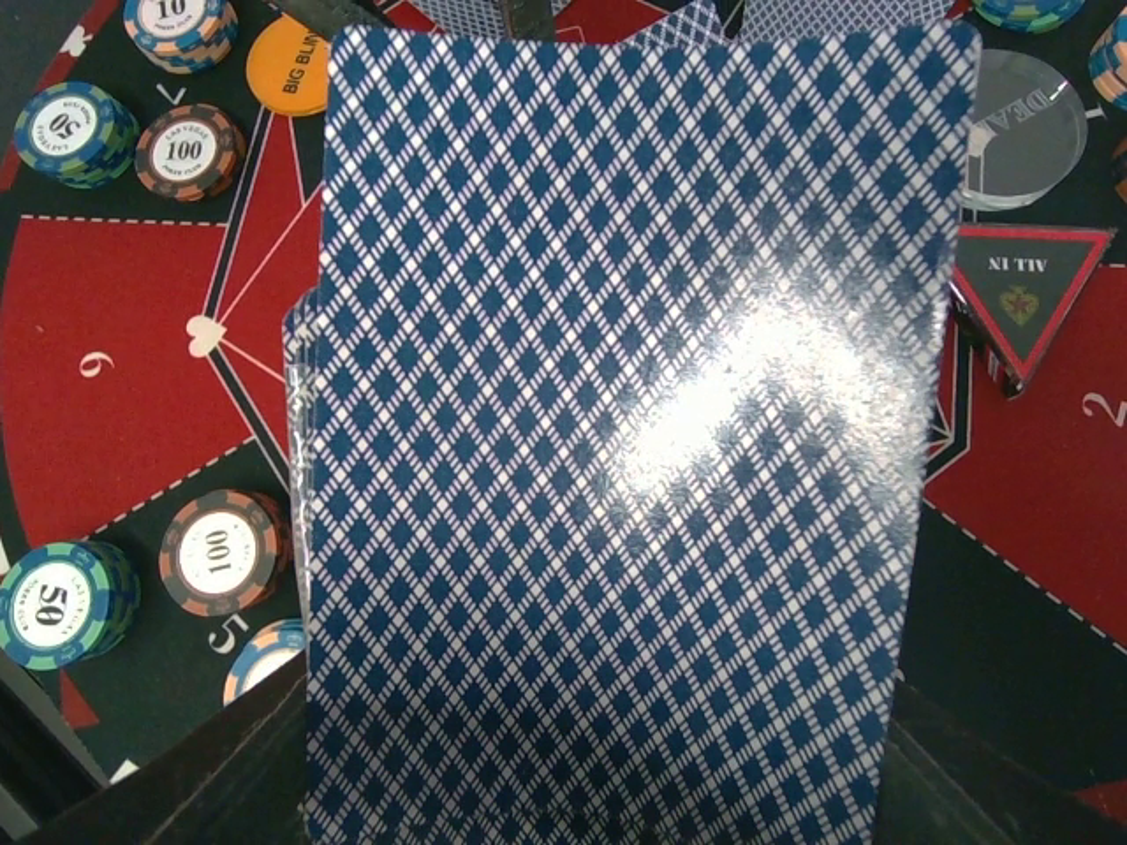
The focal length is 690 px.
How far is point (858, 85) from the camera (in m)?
0.061
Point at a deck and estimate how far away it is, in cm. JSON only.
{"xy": [617, 440], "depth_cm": 6.5}
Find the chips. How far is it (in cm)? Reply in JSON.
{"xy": [220, 551], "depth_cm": 22.1}
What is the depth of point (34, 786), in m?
0.231
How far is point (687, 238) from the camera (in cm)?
6.4
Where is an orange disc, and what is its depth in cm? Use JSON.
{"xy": [289, 66], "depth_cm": 27.5}
